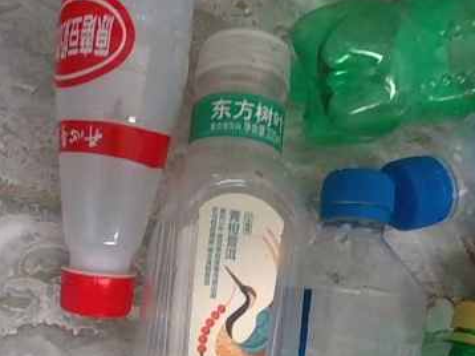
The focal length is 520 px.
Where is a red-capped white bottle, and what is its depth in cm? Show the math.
Location: (128, 7)
Edges: (58, 111), (175, 123)
Apparent span = √((175 − 58)² + (123 − 111)²) = 118 px
Physical span ≈ 4.6 cm
Depth = focal length × physical span / apparent span = 520 × 4.6 / 118 = 20.3 cm
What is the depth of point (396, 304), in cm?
19.9
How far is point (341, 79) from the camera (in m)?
0.21
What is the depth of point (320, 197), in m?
0.23
